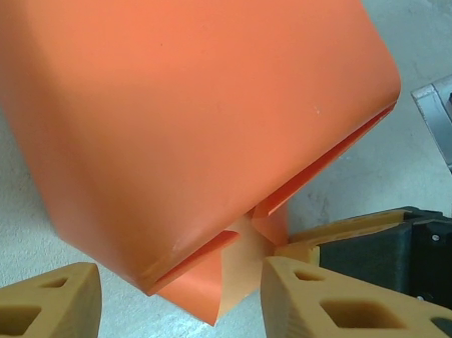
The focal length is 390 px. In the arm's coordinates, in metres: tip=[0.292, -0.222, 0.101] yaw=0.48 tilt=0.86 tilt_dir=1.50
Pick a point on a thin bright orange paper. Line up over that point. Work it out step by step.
Thin bright orange paper: at (181, 50)
Spot straight below the gripper: (153, 270)
Error right in the picture ~ 0.006 m
Error up in the picture ~ 0.065 m
Picture right, in the arm's axes = (cos(yaw), sin(yaw)) = (cos(0.48), sin(0.48)) = (0.887, 0.462)
Picture up, in the arm's axes = (-sin(yaw), cos(yaw)) = (-0.462, 0.887)
Move = error right * picture right + error up * picture up = 0.006 * (0.887, 0.462) + 0.065 * (-0.462, 0.887) = (-0.025, 0.060) m
New position = tip + move = (0.292, -0.222) + (-0.025, 0.060) = (0.267, -0.162) m
Distance to move = sqrt((-0.025)**2 + 0.060**2) = 0.065 m
Lined up to begin with (within 0.02 m)? 0.065 >= 0.02, so no
